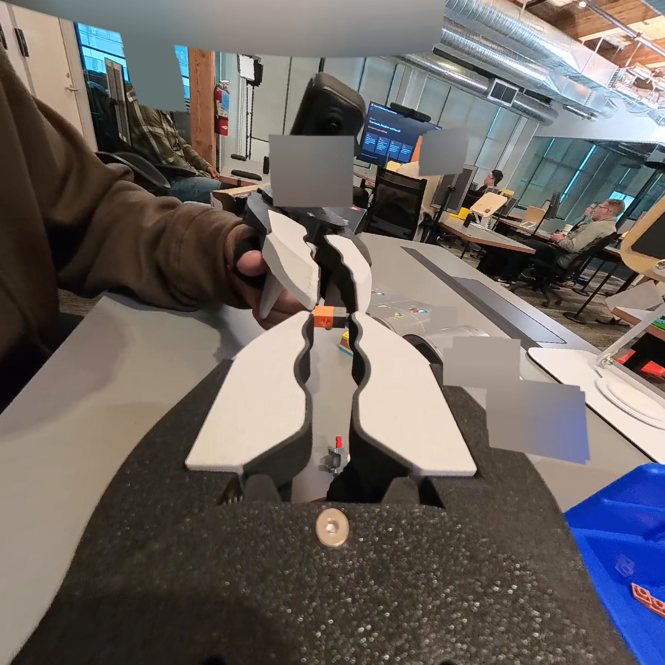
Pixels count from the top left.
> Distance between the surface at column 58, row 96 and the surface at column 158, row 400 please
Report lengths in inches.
157.9 inches
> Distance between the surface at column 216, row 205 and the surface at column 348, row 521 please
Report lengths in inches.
21.4 inches
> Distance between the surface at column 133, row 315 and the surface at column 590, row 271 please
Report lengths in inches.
266.9 inches
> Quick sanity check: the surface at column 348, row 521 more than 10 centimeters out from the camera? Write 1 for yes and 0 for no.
0
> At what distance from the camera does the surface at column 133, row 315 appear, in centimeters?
28.9 centimeters
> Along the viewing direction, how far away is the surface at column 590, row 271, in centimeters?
496.7 centimeters
